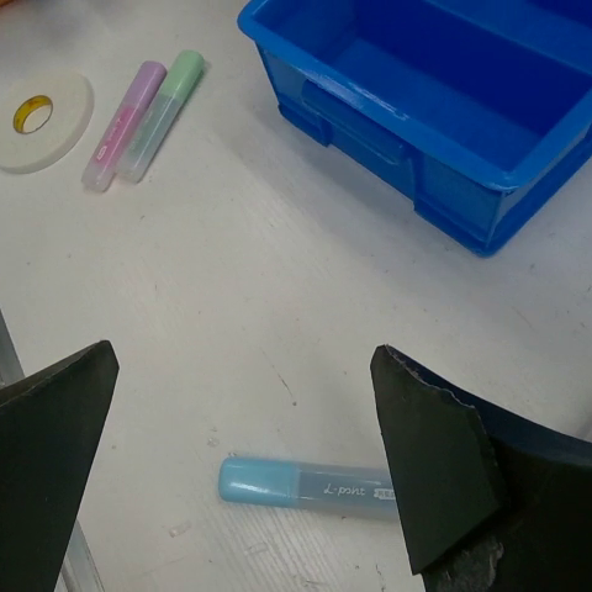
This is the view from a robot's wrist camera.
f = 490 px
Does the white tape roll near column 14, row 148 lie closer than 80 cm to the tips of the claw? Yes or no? Yes
